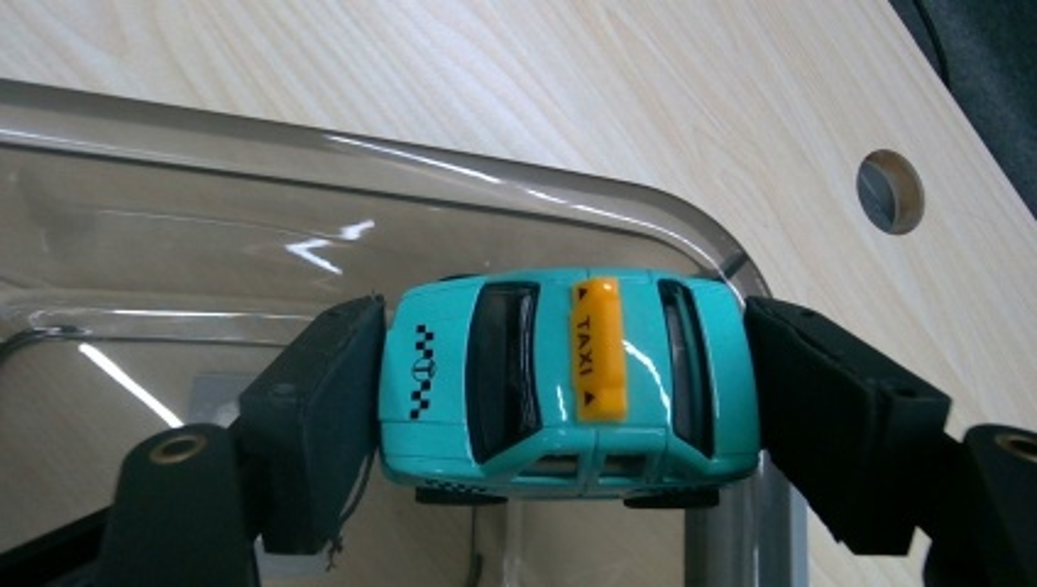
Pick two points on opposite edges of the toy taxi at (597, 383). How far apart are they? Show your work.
Physical size ≈ 5.4 cm
Opposite edges: (380, 383), (754, 383)
Size in the image = 754 - 380 = 374 px
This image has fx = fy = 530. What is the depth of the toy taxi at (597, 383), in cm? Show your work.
Depth = focal length × physical size / size in the image = 530 × 5.4 / 374 = 7.7 cm
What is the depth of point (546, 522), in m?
0.22
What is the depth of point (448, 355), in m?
0.08
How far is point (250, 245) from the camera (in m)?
0.20
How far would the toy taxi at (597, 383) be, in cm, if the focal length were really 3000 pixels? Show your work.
Depth = focal length × physical size / size in the image = 3000 × 5.4 / 374 = 43.3 cm
